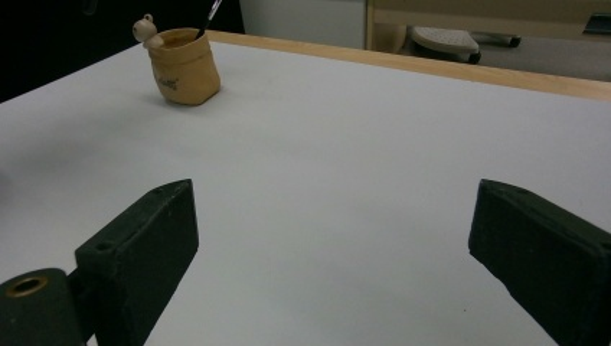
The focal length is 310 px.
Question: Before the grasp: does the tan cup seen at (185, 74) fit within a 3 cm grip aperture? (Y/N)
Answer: N

